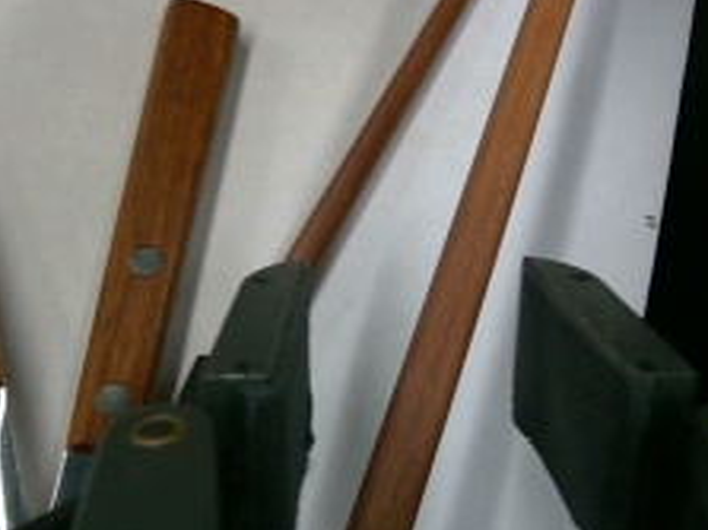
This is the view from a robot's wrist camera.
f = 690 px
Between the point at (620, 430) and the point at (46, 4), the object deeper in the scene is the point at (46, 4).
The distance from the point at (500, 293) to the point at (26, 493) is 101 mm.
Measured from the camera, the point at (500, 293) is 145 mm away.
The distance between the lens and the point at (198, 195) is 143 mm.
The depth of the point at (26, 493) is 131 mm.
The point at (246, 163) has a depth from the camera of 153 mm.
